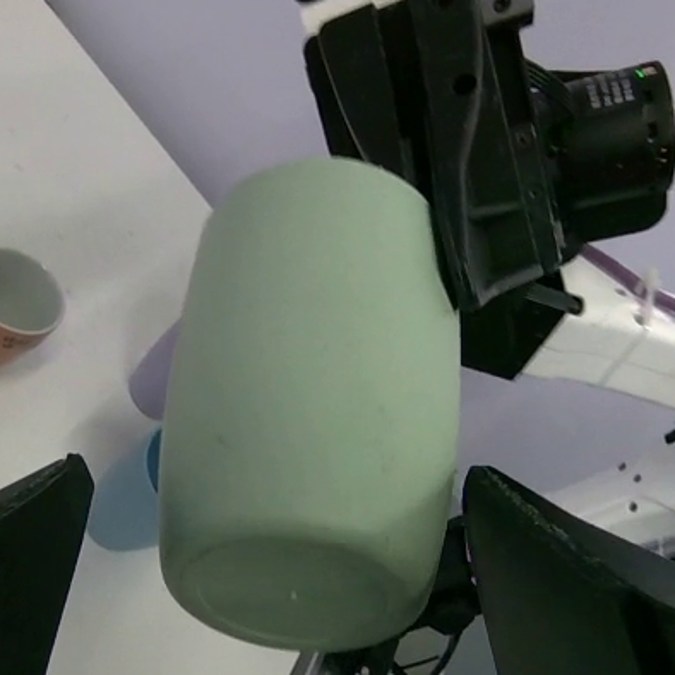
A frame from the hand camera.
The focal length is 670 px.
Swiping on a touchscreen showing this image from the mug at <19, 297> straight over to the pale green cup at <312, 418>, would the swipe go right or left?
Right.
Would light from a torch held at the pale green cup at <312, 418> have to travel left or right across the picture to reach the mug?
Left.
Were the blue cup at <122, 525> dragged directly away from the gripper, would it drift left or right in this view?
Left.
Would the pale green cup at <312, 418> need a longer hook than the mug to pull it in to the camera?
No.
